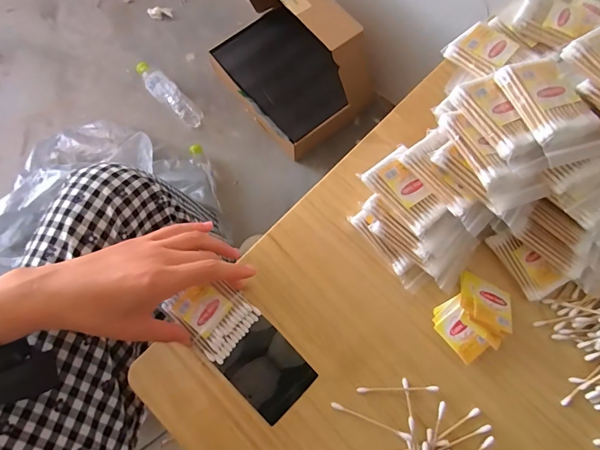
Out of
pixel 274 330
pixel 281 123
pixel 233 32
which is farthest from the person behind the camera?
pixel 233 32

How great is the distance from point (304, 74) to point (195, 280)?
775mm

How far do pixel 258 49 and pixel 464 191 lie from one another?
839 millimetres

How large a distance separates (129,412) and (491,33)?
1.660ft

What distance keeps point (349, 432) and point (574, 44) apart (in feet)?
1.203

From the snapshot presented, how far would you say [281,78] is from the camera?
95.9 cm

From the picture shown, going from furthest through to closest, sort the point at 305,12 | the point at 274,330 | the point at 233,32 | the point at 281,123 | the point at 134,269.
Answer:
the point at 233,32
the point at 281,123
the point at 305,12
the point at 274,330
the point at 134,269

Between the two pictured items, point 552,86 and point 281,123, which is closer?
point 552,86

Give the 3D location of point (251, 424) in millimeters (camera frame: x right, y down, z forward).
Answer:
(-44, 178, 335)

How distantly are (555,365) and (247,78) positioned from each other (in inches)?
34.82

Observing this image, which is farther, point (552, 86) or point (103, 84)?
point (103, 84)

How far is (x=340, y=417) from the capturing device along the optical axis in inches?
13.30

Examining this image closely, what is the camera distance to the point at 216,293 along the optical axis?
0.362m

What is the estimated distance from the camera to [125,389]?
37.2 centimetres

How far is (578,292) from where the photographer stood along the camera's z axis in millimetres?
373

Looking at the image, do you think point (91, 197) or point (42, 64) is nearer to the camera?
point (91, 197)

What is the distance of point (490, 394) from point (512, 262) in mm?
125

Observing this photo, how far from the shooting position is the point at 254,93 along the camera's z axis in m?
0.928

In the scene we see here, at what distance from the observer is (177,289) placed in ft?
0.982

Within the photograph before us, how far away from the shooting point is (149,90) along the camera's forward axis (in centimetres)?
100.8

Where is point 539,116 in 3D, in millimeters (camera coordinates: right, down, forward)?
(183, -83, 292)

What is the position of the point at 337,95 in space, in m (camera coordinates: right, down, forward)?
(0.092, -0.320, 0.944)

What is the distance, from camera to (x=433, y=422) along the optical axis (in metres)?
0.336
